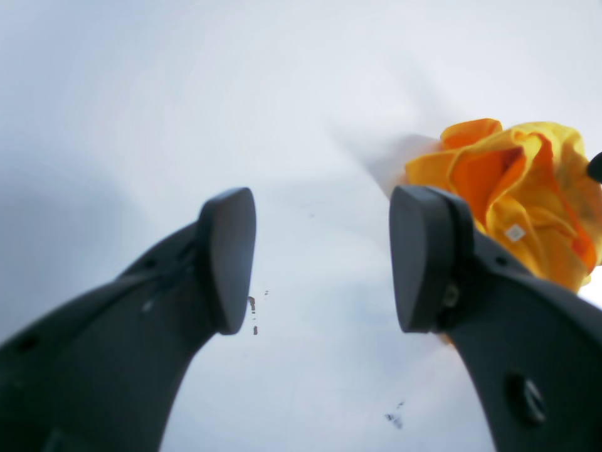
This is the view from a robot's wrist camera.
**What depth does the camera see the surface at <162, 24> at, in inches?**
11 inches

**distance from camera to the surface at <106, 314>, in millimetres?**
65 millimetres

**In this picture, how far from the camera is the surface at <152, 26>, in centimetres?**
28 centimetres

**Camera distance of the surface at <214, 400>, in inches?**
8 inches

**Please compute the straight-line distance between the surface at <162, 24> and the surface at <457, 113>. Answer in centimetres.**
29 centimetres

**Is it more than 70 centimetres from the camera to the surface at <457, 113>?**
Nope

